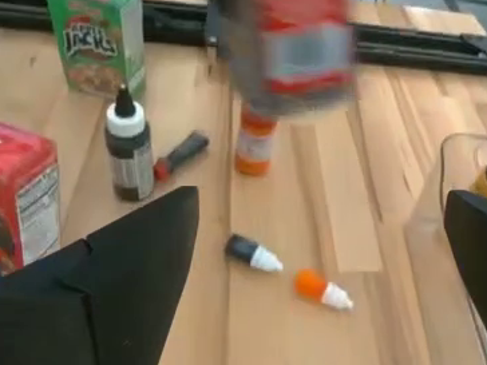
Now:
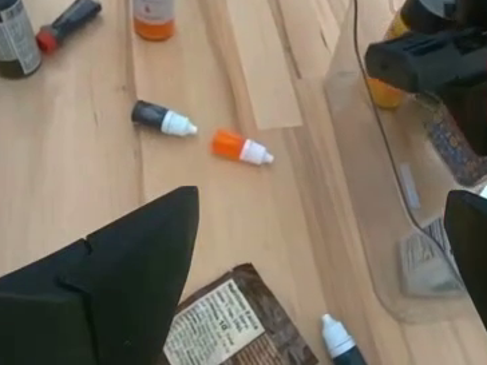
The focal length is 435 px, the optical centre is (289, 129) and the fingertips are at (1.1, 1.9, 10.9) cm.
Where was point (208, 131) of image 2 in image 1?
[292, 270]
